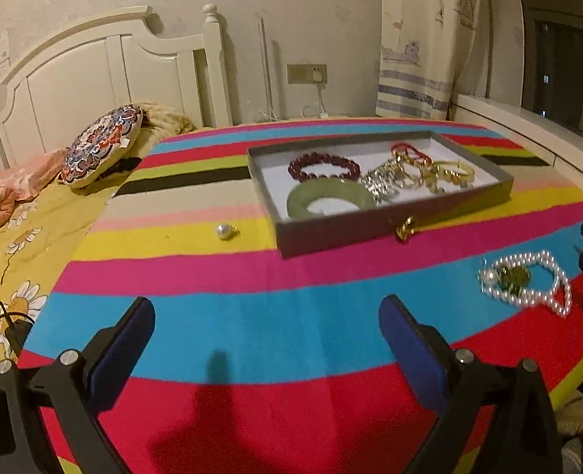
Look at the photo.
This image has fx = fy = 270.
The point at (248, 30) is at a depth of 898 mm.
Of the two, the point at (385, 308) and the point at (64, 48), the one nearest the camera is the point at (385, 308).
A string stretched from the point at (80, 382) to the point at (248, 30) would measure 1248 mm.
